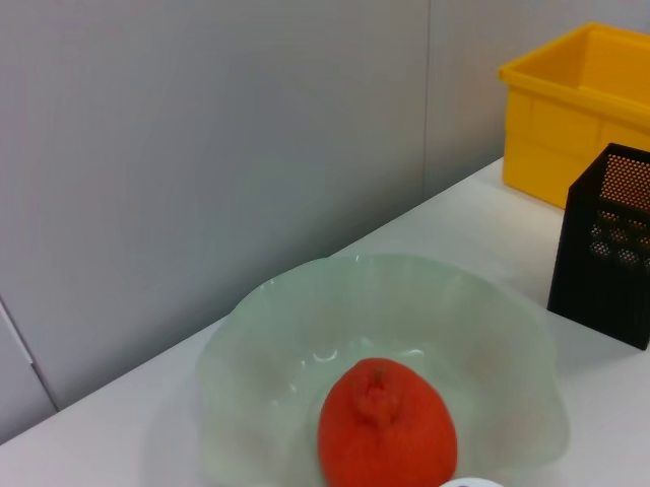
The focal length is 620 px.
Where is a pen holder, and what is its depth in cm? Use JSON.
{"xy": [601, 276], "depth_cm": 41.5}
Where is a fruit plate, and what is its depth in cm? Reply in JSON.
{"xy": [423, 314], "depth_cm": 43.5}
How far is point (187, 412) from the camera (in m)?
0.42
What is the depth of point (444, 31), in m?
0.55
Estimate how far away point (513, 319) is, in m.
0.39
